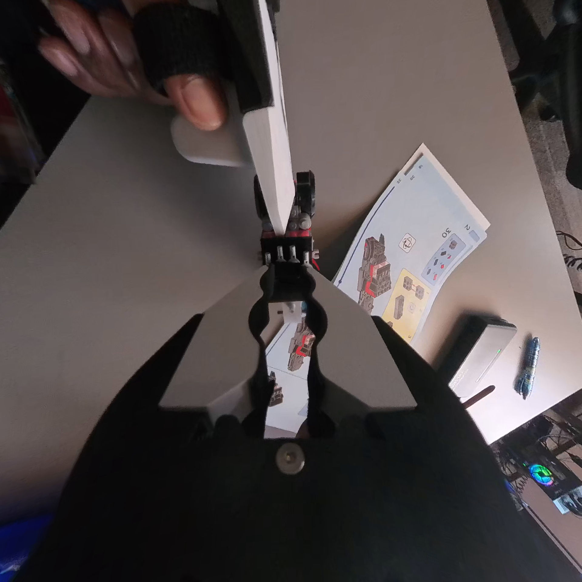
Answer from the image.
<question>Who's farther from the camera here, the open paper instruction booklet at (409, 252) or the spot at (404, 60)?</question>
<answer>open paper instruction booklet at (409, 252)</answer>
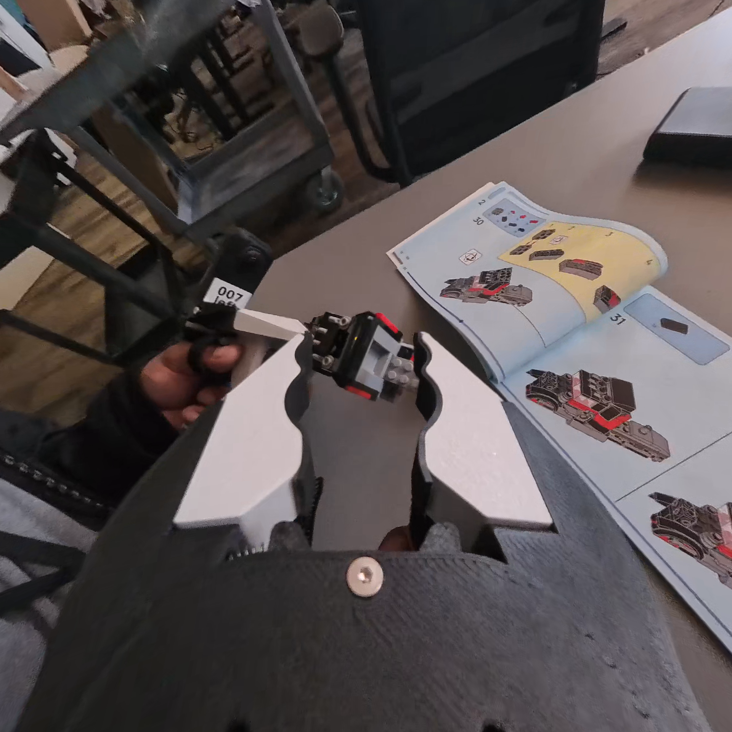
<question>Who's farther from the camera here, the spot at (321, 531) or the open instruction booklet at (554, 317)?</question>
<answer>spot at (321, 531)</answer>
